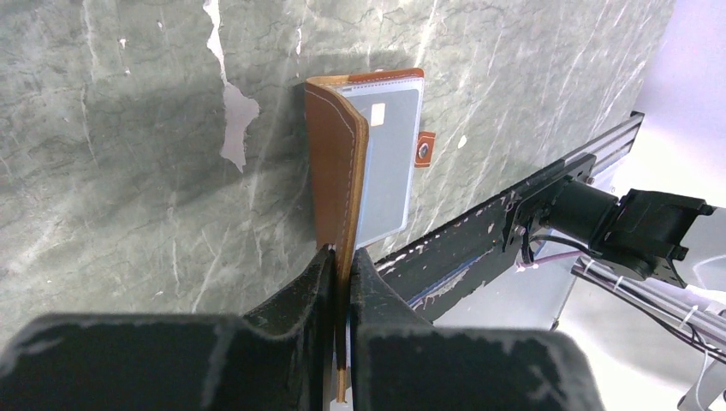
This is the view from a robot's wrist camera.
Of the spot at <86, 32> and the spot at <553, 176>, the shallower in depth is the spot at <86, 32>.
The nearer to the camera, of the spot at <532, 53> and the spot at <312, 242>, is the spot at <312, 242>.
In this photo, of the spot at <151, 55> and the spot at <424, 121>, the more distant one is the spot at <424, 121>.
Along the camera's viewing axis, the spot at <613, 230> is thirty-eight centimetres out.
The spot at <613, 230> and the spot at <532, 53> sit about twenty-two centimetres from each other.
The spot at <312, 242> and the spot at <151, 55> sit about thirteen centimetres from each other.
